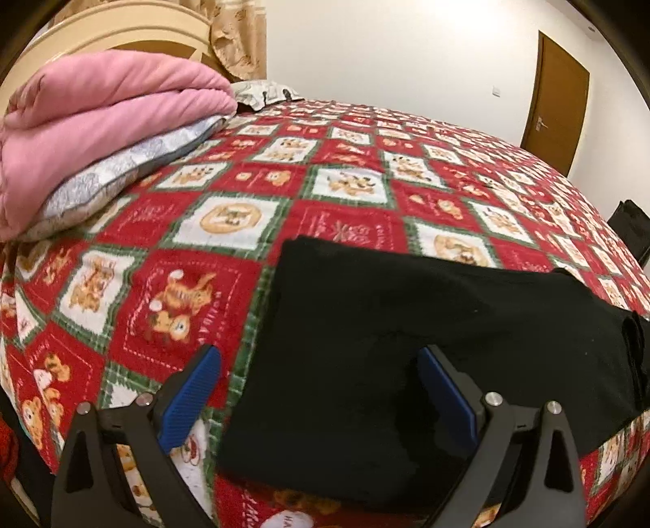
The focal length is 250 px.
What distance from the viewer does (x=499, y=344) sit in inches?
4.15

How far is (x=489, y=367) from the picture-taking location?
0.102 m

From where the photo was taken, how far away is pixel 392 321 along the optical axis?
11.5 cm

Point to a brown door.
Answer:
(557, 102)

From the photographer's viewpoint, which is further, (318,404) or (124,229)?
(124,229)

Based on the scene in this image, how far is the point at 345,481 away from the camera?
73 millimetres

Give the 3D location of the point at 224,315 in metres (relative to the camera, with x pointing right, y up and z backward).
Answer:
(-0.051, -0.021, -0.130)

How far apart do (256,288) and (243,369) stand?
5.0 cm

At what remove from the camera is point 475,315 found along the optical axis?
11.5 cm

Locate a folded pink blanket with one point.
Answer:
[94, 122]

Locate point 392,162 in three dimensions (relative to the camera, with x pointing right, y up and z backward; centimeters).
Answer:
(11.4, 17.5, -33.8)

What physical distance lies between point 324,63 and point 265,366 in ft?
7.297

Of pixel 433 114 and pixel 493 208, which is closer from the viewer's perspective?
pixel 493 208

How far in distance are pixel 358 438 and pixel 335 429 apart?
1.1 cm

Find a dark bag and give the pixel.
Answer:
(632, 228)

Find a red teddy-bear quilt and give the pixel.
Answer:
(325, 179)

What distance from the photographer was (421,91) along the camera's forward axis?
153.3 centimetres

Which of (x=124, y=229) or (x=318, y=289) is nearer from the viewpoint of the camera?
(x=318, y=289)

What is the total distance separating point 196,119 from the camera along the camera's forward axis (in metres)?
0.364

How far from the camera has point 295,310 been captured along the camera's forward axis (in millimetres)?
116

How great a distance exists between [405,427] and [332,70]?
7.345 ft
